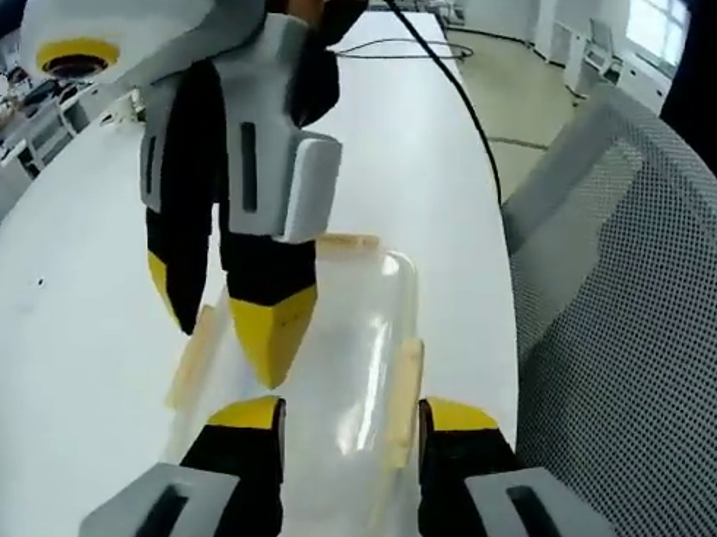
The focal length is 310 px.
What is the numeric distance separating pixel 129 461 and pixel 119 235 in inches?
10.87

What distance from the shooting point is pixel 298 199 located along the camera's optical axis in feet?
0.27

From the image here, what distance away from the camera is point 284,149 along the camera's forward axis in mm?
75

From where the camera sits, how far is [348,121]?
1.342ft

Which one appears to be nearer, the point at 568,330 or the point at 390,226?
the point at 568,330

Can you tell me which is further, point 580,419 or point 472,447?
point 580,419

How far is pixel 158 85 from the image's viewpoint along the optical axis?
90mm

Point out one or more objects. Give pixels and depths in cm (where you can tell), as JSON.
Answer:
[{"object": "clear container", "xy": [338, 407]}, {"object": "desk", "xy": [67, 336]}, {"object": "yellow latch", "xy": [400, 387], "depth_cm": 13.4}, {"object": "mesh chair", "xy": [635, 378]}]

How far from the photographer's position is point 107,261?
28.1cm

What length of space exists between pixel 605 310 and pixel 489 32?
17.301 feet

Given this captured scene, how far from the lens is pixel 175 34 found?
0.158ft

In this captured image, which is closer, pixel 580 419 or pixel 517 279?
pixel 580 419

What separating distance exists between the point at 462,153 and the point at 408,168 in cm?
7.9

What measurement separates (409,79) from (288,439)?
600 mm

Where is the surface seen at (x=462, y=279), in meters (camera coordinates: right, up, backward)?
(0.085, -0.009, -0.243)

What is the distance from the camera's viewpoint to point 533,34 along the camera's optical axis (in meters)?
3.18

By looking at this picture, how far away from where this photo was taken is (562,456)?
0.490 ft

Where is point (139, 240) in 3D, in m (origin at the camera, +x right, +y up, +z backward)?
(-0.258, 0.031, -0.297)
